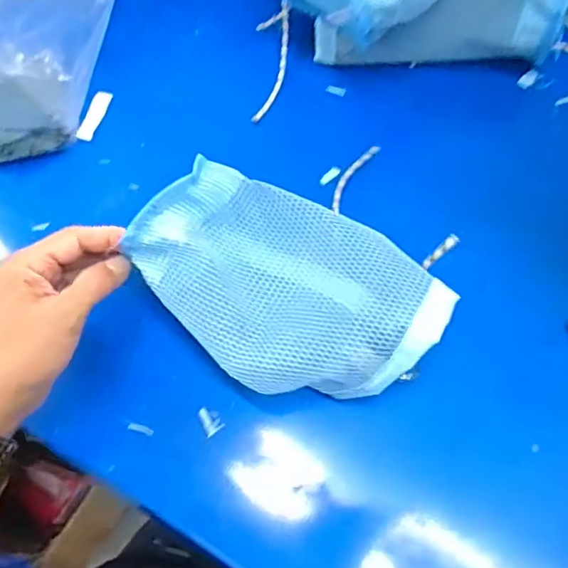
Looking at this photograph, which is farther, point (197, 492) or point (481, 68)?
point (481, 68)

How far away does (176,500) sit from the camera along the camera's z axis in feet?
1.29

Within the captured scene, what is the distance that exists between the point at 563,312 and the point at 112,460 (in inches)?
13.81

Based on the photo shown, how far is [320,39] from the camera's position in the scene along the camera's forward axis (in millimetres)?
521

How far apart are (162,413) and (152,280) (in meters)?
0.11

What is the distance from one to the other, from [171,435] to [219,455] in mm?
38

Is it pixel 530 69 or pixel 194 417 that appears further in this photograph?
pixel 530 69

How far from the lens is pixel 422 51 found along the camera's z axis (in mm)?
510

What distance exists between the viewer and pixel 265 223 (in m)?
0.38

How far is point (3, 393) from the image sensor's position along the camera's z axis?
31.4 cm

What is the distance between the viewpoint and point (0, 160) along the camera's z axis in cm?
48.5

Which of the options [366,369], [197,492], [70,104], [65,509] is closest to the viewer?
[366,369]

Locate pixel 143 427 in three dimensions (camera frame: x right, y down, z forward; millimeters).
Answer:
(-103, 105, 407)

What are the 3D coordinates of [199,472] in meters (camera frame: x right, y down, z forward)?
(-0.061, 0.135, 0.401)

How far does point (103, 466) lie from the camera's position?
395 millimetres

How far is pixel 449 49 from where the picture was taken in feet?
1.66

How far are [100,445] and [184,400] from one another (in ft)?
0.22

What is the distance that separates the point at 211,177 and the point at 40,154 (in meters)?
0.22

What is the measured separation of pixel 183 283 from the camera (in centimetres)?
37.1

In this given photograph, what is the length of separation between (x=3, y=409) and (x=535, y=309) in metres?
0.38

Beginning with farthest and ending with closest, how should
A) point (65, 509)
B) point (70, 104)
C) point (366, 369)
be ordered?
point (65, 509) > point (70, 104) > point (366, 369)

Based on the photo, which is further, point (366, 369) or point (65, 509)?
point (65, 509)

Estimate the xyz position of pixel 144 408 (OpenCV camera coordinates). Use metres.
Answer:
(-0.103, 0.092, 0.413)
